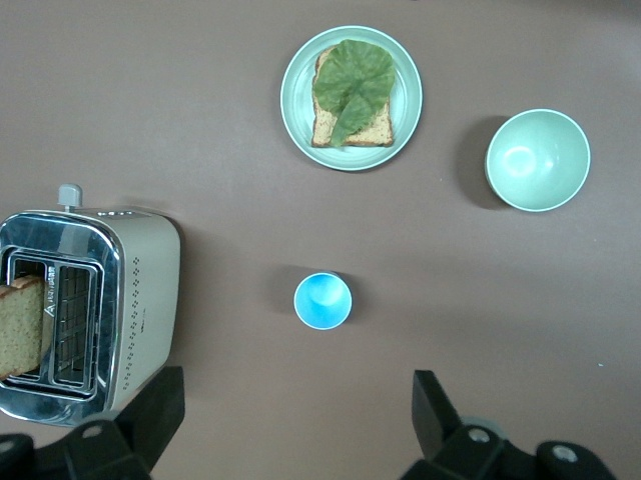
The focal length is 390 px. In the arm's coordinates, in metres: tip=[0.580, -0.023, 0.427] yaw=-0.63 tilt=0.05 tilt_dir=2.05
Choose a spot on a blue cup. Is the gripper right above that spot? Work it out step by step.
Blue cup: pixel (322, 297)
Going straight down, the gripper lands at: (330, 266)
Gap right in the image ~ -0.013 m
Gap up in the image ~ -0.045 m
Image right, in the arm's axes = (cos(yaw), sin(yaw)) = (cos(-0.63), sin(-0.63)) = (0.808, -0.589)
Image up, in the arm's axes = (-sin(yaw), cos(yaw)) = (0.589, 0.808)
Move = gap right * image right + gap up * image up = -0.013 * (0.808, -0.589) + (-0.045) * (0.589, 0.808) = (-0.037, -0.029) m
Target = tip + move = (0.580, -0.023) + (-0.037, -0.029) = (0.543, -0.052) m
Distance to move = sqrt((-0.037)**2 + (-0.029)**2) = 0.047 m
Lined up (within 0.02 m)? 0.047 >= 0.02, so no
